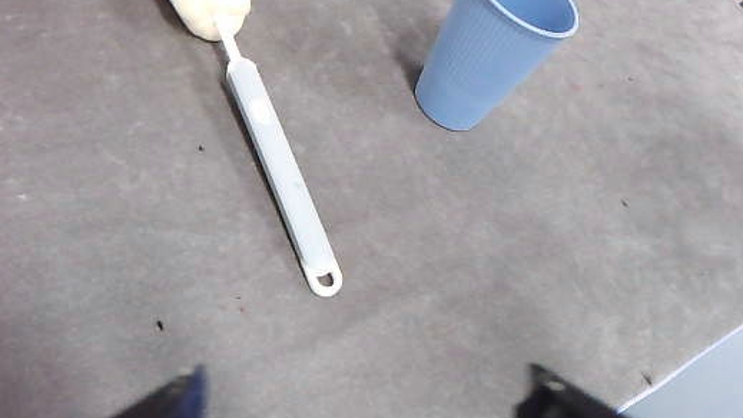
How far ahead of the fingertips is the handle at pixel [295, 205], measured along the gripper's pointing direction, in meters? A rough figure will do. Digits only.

0.25

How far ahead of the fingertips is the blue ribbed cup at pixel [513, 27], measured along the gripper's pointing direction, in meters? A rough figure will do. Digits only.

0.33

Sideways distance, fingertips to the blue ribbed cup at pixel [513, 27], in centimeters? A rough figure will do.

right 9

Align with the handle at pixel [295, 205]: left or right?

left

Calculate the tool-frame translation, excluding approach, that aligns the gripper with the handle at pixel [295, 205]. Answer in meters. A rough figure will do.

left 0.04 and down 0.03

